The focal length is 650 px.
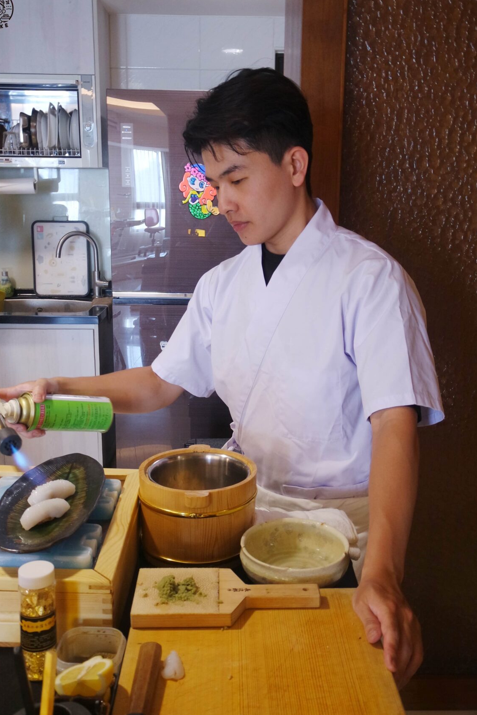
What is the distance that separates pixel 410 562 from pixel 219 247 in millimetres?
1706

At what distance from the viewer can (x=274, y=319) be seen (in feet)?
4.42

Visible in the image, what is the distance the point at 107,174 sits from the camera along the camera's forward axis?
3.60 m

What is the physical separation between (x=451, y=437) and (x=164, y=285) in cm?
169

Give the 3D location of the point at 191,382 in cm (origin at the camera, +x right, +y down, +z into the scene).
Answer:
(-12, 6, 163)

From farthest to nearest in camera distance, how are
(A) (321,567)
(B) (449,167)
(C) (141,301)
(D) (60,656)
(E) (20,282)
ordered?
1. (E) (20,282)
2. (C) (141,301)
3. (B) (449,167)
4. (A) (321,567)
5. (D) (60,656)

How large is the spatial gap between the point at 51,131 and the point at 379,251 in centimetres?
240

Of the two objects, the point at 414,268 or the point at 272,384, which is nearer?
the point at 272,384

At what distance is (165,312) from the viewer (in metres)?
3.03

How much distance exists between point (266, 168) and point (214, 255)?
171cm

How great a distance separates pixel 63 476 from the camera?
103 centimetres

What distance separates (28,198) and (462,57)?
2.65 meters

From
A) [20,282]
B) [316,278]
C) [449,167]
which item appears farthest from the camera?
[20,282]

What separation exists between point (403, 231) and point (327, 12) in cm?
53

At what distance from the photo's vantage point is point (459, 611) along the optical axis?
1.80 meters

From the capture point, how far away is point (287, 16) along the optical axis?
1.88m

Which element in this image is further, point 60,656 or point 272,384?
point 272,384

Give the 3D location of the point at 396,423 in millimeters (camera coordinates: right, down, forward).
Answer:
(275, 114, 1121)

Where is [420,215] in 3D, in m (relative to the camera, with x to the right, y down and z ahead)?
(0.45, -0.35, 1.61)

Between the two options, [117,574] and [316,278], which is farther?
[316,278]

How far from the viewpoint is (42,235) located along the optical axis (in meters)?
3.56

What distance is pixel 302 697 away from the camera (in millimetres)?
666

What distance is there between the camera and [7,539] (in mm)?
837
